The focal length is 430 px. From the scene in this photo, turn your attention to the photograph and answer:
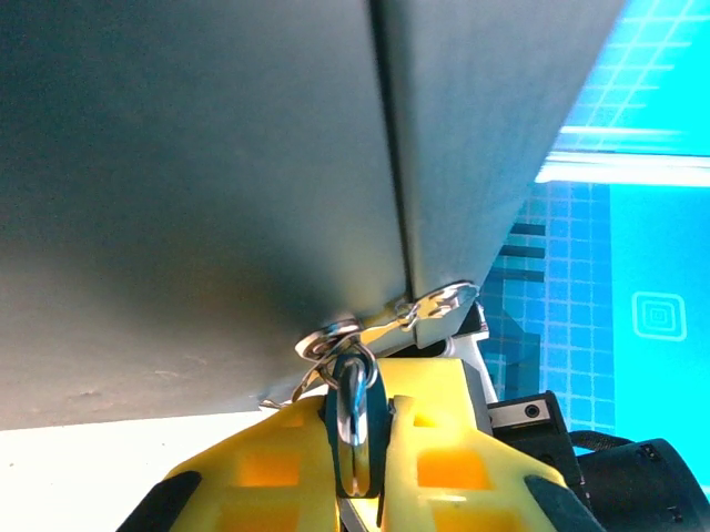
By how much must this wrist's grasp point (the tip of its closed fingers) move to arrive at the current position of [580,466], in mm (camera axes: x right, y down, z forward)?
(111, 66, 120)

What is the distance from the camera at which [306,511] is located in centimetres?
5.6

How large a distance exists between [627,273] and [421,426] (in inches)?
30.46

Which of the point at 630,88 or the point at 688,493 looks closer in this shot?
the point at 688,493

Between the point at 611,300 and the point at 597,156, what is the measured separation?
25.2 cm

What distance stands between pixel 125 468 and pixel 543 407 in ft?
0.58

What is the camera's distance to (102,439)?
0.16 m

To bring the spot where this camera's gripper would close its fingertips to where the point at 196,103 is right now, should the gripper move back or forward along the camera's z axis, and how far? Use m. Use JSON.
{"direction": "back", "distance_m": 0.064}

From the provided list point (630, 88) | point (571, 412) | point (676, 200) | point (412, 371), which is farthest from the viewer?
point (676, 200)

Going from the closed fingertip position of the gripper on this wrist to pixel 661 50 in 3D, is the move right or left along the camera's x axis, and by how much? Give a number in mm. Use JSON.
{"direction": "right", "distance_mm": 389}

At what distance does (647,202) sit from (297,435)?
85.8 centimetres

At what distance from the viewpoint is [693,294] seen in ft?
2.25

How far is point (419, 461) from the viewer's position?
68 millimetres

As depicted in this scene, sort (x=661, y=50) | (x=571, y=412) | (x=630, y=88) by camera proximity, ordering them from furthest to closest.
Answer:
(x=571, y=412)
(x=630, y=88)
(x=661, y=50)

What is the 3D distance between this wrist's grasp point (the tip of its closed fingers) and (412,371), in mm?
39

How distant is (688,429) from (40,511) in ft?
2.58

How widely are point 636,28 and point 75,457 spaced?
67.5cm

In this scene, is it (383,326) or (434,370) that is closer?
(383,326)

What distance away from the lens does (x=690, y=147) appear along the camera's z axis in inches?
27.61

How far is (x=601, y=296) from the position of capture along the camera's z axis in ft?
2.33

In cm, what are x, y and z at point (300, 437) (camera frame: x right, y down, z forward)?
(-0.9, 2.9, 7.3)

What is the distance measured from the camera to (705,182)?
72.6 centimetres

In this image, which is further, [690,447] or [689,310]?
[689,310]

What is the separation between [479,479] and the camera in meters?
0.06

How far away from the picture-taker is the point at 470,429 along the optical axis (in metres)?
0.08

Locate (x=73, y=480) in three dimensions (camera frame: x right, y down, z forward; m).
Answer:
(-0.099, 0.076, 0.151)

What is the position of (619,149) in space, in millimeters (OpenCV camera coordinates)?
(451, -199, 729)
